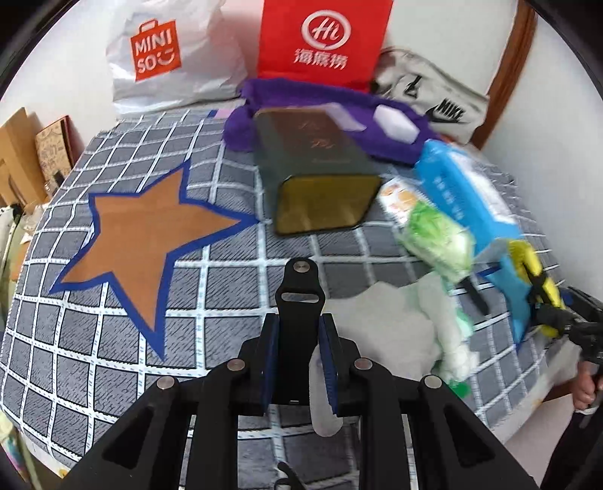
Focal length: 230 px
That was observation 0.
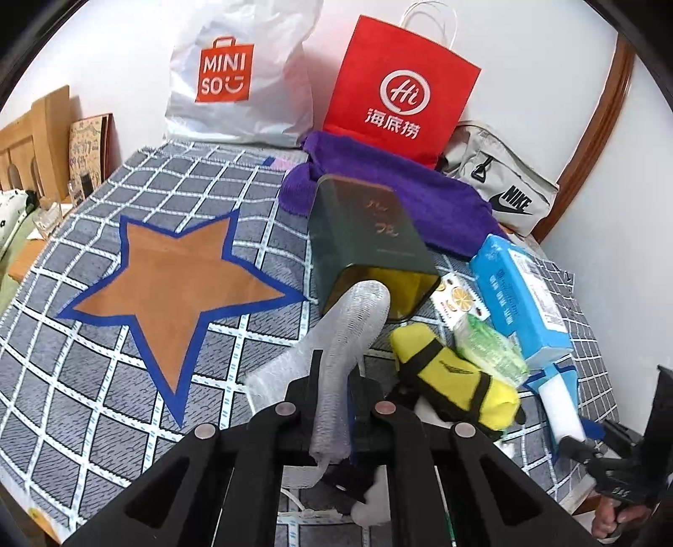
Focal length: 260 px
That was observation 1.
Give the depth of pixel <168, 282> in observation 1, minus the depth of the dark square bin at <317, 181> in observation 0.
2.7 cm.
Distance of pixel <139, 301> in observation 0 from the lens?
13.6 cm.
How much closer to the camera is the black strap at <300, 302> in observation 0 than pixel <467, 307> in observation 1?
13.1 cm.
